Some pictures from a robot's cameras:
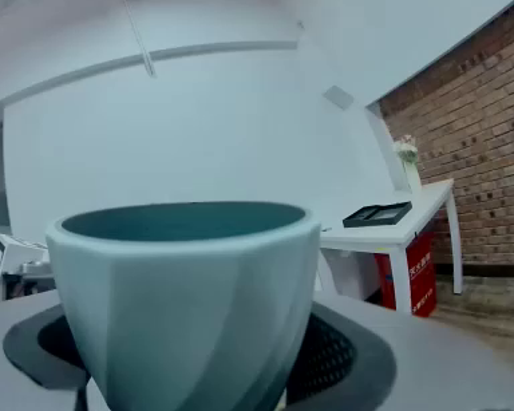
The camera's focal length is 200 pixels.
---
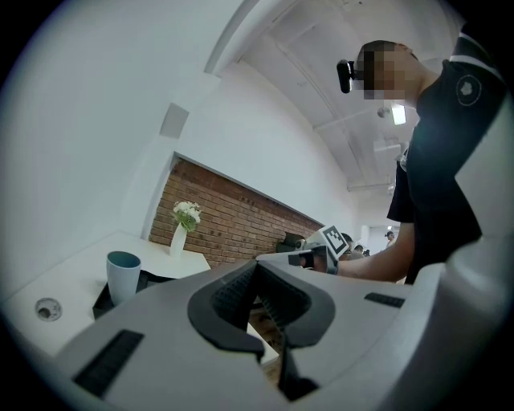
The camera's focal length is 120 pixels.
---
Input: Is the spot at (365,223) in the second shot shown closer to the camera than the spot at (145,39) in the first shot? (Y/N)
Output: N.
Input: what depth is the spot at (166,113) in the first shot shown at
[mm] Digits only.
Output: 988
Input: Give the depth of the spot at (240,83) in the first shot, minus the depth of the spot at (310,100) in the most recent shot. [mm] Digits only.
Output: -219
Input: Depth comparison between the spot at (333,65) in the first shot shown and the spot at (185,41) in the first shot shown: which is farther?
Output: spot at (333,65) in the first shot shown
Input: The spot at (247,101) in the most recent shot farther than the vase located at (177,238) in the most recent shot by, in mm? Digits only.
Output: 512
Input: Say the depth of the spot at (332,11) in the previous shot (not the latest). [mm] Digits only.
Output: 1171
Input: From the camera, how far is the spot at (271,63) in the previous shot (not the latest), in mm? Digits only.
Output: 1328
